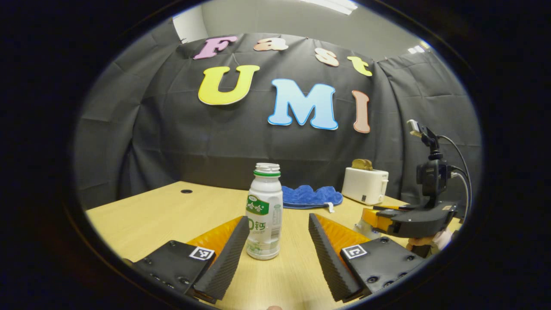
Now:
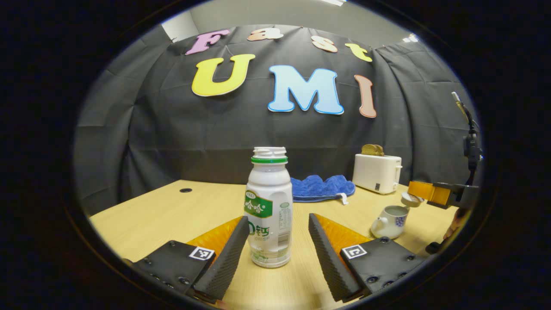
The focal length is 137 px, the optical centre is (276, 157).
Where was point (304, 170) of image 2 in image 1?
[297, 179]
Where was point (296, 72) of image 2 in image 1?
[297, 87]
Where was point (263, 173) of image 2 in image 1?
[262, 183]
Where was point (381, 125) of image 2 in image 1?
[373, 140]
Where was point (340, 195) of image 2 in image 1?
[327, 204]
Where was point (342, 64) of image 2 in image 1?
[341, 79]
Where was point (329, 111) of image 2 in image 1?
[324, 126]
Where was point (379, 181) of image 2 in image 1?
[366, 193]
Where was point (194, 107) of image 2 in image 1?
[199, 113]
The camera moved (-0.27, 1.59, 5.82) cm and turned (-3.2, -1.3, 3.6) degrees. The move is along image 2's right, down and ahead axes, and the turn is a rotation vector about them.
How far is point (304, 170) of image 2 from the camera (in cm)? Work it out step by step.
Same point in image 1: (297, 179)
Lens distortion: small
With the camera's turn undone = (297, 179) rotated by (3.2, 1.3, -3.6) degrees = (301, 170)
Shift in x = 301 - 304 = -3 px, too small to triangulate
Depth by eye ≈ 63.6 cm
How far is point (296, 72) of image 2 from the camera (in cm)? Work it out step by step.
Same point in image 1: (297, 87)
Lens distortion: too large to triangulate
Depth by eye ≈ 59.8 cm
